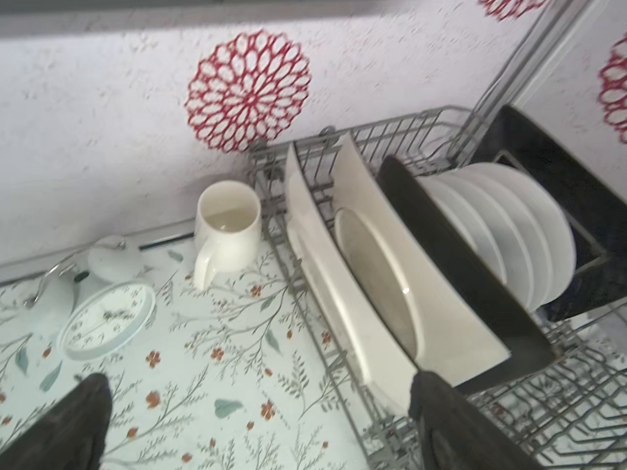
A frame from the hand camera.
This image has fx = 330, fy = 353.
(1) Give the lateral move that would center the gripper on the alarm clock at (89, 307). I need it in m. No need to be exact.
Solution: left: 0.16 meters
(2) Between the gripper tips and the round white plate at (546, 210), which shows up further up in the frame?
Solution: the round white plate at (546, 210)
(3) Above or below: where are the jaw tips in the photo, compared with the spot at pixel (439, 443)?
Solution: above
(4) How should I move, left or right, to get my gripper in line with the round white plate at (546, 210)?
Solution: right
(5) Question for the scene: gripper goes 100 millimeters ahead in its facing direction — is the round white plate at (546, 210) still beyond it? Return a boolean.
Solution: true
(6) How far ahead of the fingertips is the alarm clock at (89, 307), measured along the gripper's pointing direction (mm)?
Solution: about 164 millimeters
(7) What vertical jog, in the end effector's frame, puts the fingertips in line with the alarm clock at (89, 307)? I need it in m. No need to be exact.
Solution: down: 0.12 meters
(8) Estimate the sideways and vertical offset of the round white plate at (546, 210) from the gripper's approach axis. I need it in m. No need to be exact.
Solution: right: 0.29 meters, then down: 0.07 meters
